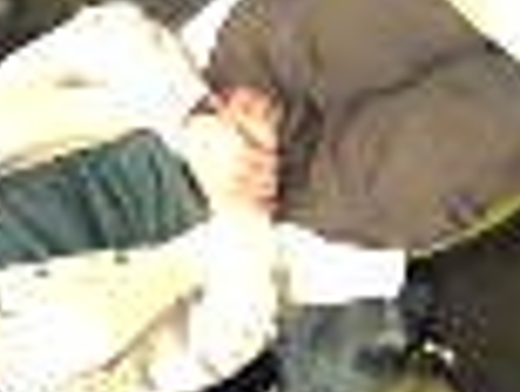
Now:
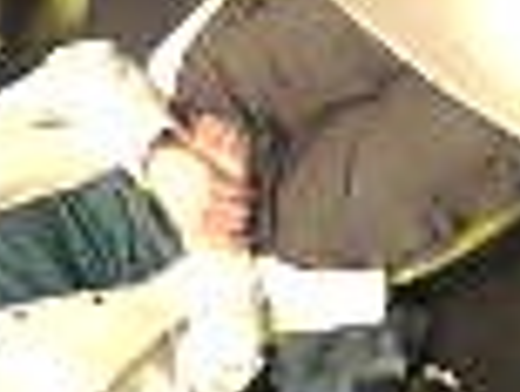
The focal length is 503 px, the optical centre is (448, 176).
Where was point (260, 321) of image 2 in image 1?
[277, 290]
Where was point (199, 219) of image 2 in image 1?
[228, 185]
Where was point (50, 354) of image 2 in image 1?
[67, 314]
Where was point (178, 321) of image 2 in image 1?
[194, 287]
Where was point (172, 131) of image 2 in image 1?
[206, 98]
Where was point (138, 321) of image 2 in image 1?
[161, 282]
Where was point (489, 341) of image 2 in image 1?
[489, 321]
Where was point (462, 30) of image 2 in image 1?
out of view
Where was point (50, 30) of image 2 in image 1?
out of view
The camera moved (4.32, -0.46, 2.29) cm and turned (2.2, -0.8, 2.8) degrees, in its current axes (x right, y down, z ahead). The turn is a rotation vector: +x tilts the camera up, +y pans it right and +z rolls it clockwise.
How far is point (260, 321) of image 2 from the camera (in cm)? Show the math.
In image 1: (277, 290)
Lens distortion: too large to triangulate
Depth ≈ 68.9 cm
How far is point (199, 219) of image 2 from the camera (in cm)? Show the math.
In image 1: (228, 185)
Lens distortion: too large to triangulate
Depth ≈ 58.1 cm
